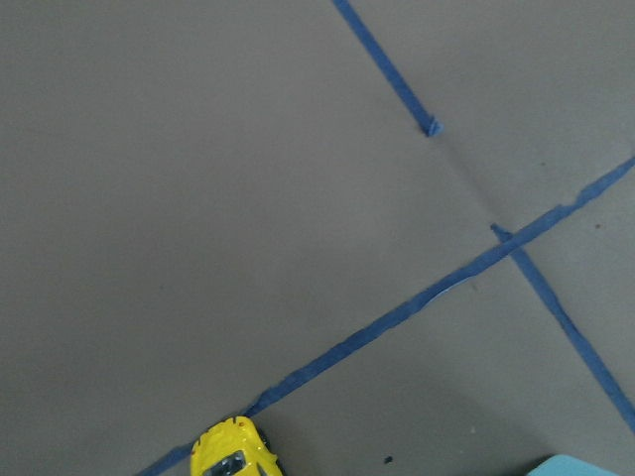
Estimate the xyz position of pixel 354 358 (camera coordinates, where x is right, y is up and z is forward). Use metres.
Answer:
(0.024, -0.080, 0.300)

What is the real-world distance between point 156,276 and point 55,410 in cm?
10.6

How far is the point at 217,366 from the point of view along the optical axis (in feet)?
0.982

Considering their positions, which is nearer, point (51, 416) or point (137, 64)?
point (51, 416)

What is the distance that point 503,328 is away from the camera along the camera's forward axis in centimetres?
30.4

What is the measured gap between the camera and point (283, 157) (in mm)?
322

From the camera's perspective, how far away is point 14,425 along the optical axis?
0.293m

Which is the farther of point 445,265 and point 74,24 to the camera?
point 74,24

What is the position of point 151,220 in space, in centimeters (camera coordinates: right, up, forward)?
(-11.5, 1.1, 31.5)

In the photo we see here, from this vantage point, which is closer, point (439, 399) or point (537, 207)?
point (439, 399)

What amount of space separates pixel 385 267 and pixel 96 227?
199 millimetres

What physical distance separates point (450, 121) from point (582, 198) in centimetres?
10.5

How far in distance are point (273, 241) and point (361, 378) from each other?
4.24 inches

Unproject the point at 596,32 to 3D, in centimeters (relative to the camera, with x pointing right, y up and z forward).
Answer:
(20.6, 15.1, 33.8)

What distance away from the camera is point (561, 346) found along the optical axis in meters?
0.302

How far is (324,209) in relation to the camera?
31.6 centimetres

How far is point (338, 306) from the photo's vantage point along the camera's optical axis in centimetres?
30.6

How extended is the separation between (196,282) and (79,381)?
3.85 inches

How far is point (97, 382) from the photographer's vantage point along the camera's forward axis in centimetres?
29.8

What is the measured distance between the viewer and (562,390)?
0.298m

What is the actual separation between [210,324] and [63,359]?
0.321ft
